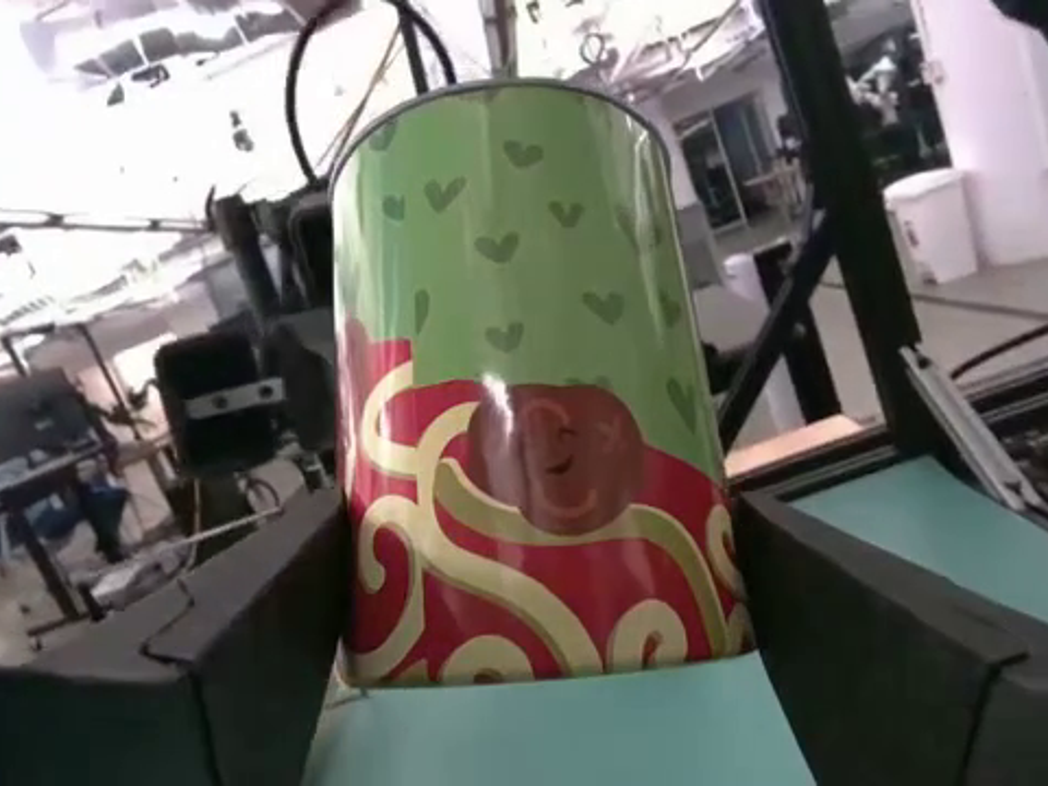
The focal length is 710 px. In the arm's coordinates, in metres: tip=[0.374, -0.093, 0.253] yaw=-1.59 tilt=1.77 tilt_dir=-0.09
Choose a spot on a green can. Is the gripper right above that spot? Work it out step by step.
Green can: at (529, 394)
Where the gripper would land: (545, 522)
Gap right in the picture ≈ 0.004 m
Gap up in the picture ≈ -0.017 m (measured in the arm's xy plane; from this camera angle, the point appears above the landing spot)
Picture right, in the arm's axes = (cos(yaw), sin(yaw)) = (cos(-1.59), sin(-1.59)) = (-0.019, -1.000)
Picture up, in the arm's axes = (-sin(yaw), cos(yaw)) = (1.000, -0.019)
Move = gap right · picture right + gap up · picture up = 0.004 · (-0.019, -1.000) + (-0.017) · (1.000, -0.019) = (-0.017, -0.004) m
Goal = tip + move = (0.374, -0.093) + (-0.017, -0.004) = (0.357, -0.097) m
Length of the move = √((-0.017)² + (-0.004)²) = 0.017 m
Lined up (within 0.02 m)? 0.017 < 0.02, so yes
